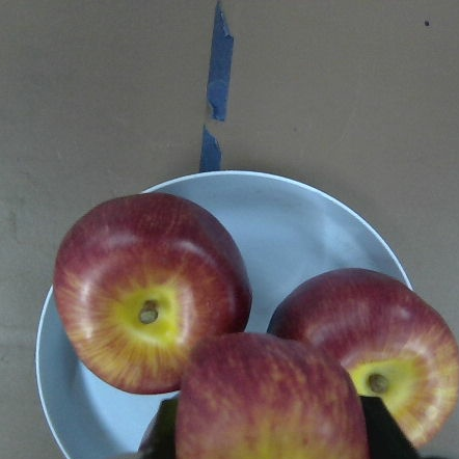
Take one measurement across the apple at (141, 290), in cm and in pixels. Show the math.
Real size ≈ 7.1 cm
Edge pixels: (75, 351), (218, 221)
Size in the image = √((218 − 75)² + (351 − 221)²) = 193 px
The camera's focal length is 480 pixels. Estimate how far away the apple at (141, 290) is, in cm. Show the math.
Depth = focal length × real size ÷ size in the image = 480 × 7.1 ÷ 193 = 17.7 cm
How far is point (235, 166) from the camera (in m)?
0.232
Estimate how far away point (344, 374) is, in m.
0.133
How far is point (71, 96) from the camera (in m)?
0.225
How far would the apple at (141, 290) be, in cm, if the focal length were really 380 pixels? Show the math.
Depth = focal length × real size ÷ size in the image = 380 × 7.1 ÷ 193 = 14.0 cm
